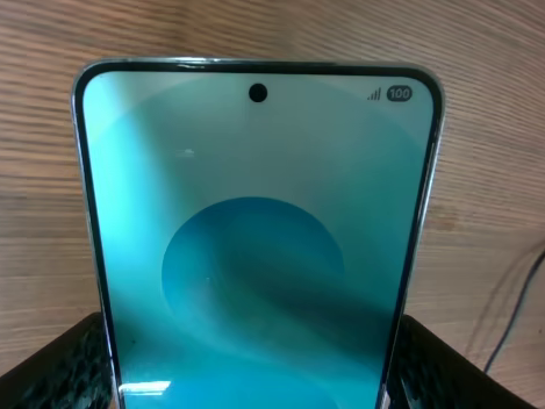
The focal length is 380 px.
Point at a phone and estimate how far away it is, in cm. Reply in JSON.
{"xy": [258, 160], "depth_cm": 7.3}
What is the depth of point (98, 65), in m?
0.069
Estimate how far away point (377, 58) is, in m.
0.159
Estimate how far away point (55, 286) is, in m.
0.144
